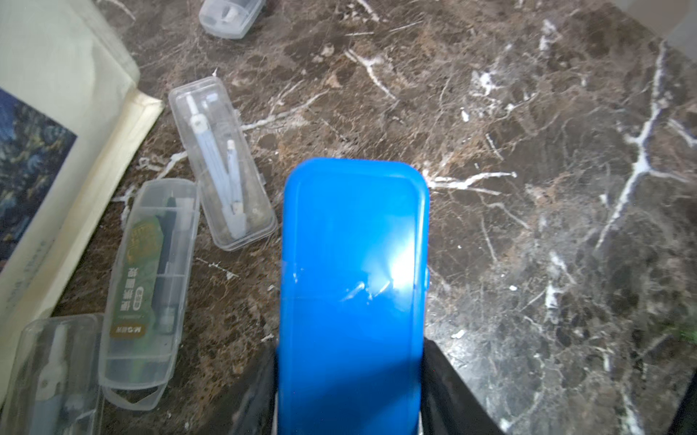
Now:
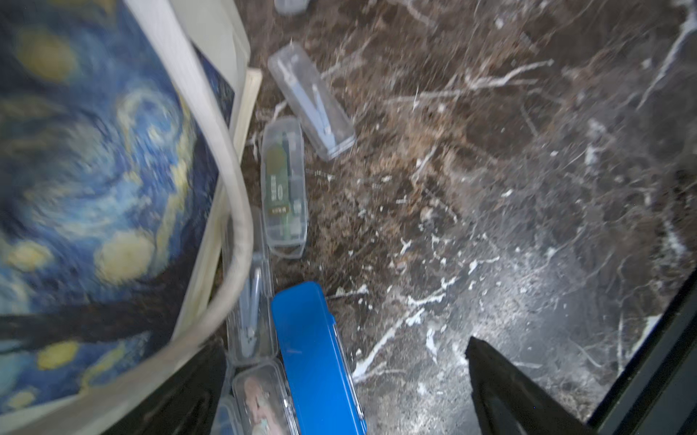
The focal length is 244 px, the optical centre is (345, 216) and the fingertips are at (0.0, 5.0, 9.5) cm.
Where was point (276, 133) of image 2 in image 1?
[158, 199]
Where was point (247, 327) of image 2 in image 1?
out of view
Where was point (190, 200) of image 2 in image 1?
out of view
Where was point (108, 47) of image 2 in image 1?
out of view
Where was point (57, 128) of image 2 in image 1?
out of view
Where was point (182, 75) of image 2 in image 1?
out of view
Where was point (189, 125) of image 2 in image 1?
out of view
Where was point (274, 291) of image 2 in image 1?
out of view
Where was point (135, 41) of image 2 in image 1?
out of view
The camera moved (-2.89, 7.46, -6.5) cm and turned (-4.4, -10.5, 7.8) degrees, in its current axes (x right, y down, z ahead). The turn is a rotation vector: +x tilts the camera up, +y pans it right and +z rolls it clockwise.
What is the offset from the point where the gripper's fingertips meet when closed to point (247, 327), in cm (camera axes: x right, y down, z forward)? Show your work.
In image 1: out of view, so can't triangulate
Depth ≈ 23.6 cm
Right of the camera ≈ -9.5 cm
Down from the camera ≈ 10.0 cm
Offset = (right, down, depth) - fingertips = (-9.5, 10.0, 23.6) - (0.0, 5.0, 9.5) = (-9.5, 5.0, 14.1) cm
Between the fingers? no
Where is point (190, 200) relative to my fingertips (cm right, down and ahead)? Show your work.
In image 1: out of view, so can't triangulate
Depth ≈ 18.3 cm
Right of the camera = (x - centre x) × depth / focal length = (190 - 345) × 18.3 / 244 = -11.6 cm
Down from the camera = (y - centre y) × depth / focal length = (200 - 216) × 18.3 / 244 = -1.2 cm
Offset = (right, down, depth) - fingertips = (-11.6, -1.2, 18.3) - (0.0, 5.0, 9.5) = (-11.6, -6.2, 8.8) cm
Between the fingers? no
